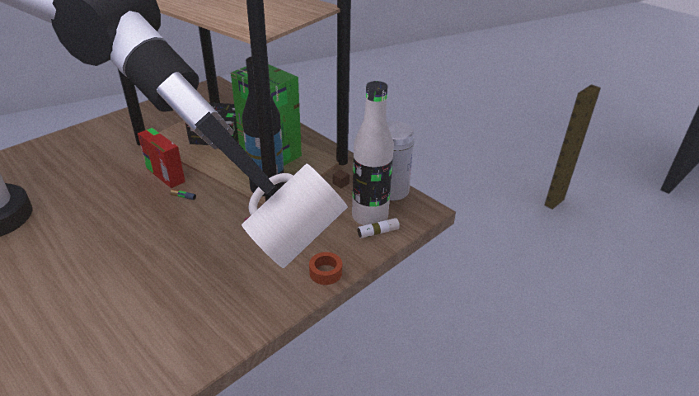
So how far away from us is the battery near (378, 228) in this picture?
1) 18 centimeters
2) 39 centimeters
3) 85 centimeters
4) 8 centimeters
3)
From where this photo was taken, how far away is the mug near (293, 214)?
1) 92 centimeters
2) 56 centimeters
2)
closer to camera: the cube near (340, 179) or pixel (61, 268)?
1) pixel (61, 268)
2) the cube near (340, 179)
1)
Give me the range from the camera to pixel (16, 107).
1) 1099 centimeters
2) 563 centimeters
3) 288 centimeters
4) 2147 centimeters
3)
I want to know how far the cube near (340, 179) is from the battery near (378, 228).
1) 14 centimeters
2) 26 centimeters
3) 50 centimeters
1)
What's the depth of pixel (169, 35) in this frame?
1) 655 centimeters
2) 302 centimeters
2)
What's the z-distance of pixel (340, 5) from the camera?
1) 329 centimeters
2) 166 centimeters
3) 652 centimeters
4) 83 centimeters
4)
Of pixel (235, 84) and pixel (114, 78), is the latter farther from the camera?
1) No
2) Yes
2)
